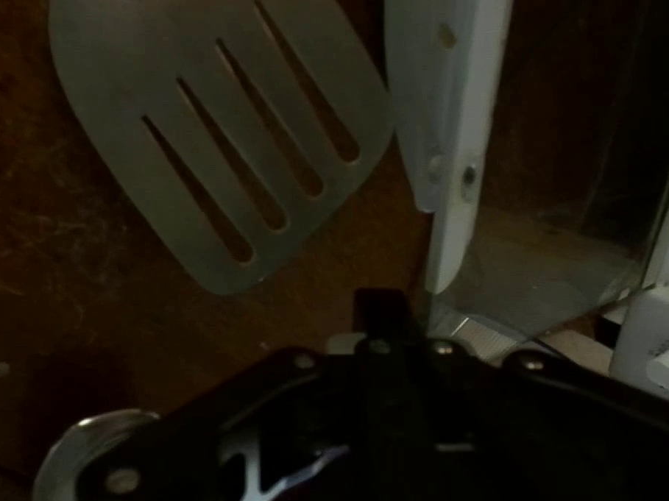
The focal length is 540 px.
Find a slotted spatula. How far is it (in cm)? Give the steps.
Pixel: (151, 56)
Edge pixels: (109, 167), (351, 27)
Size in pixels = √((351 − 109)² + (167 − 27)²) = 280 px
Real size ≈ 6.9 cm
Distance from the camera = focal length × real size ÷ size in pixels = 540 × 6.9 ÷ 280 = 13.3 cm
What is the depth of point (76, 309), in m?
0.155
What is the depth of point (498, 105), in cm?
21.2
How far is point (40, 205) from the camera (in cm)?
13.9
